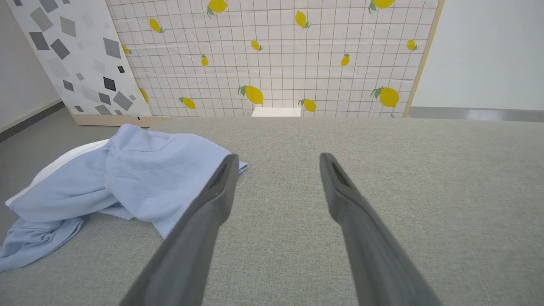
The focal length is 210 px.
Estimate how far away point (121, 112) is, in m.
1.12
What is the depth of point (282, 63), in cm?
85.7
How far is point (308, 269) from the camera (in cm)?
19.7
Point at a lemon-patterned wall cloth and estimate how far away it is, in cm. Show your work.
Position in the image: (229, 56)
Opposite edges: (128, 58), (421, 58)
Apparent size = 421 − 128 = 293 px
Real size ≈ 123.8 cm
Distance from the camera = focal length × real size ÷ apparent size = 210 × 123.8 ÷ 293 = 88.7 cm
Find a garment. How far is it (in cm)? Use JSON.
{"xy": [138, 177], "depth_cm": 22.7}
